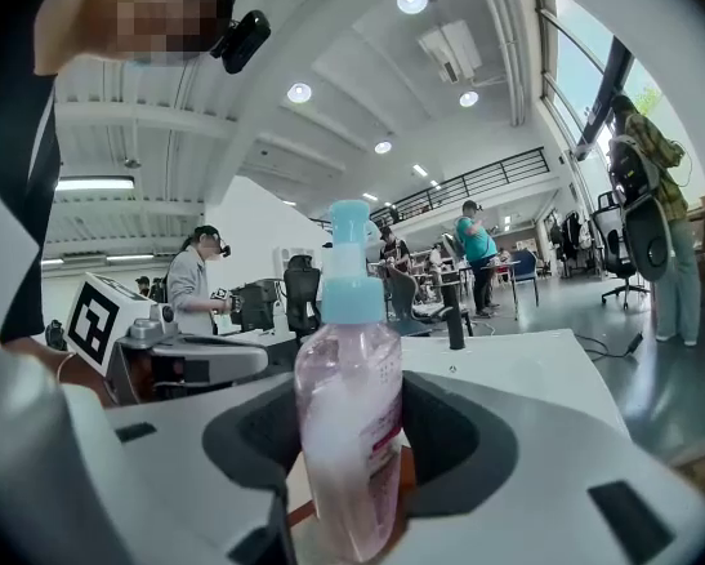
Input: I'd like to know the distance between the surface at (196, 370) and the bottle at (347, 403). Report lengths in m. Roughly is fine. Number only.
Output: 0.14
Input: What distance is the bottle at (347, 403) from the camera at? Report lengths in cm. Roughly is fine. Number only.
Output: 7
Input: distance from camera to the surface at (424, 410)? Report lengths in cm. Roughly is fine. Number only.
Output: 7
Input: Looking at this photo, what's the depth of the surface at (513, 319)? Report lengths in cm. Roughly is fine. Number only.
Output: 180
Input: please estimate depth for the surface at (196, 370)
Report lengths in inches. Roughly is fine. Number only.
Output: 5
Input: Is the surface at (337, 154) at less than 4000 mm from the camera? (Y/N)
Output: N
